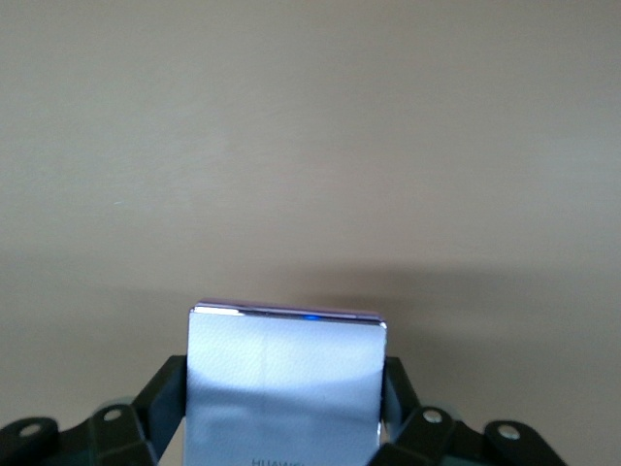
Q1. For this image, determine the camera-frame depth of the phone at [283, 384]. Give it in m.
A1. ~0.138 metres

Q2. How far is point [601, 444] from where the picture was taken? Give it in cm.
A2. ~28.0 centimetres

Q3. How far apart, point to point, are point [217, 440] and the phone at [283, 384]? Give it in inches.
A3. ~1.3 inches

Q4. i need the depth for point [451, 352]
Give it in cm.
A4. ~27.8 centimetres

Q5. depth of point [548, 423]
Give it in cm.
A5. ~28.0 centimetres

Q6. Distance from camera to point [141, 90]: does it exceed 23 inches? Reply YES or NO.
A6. NO

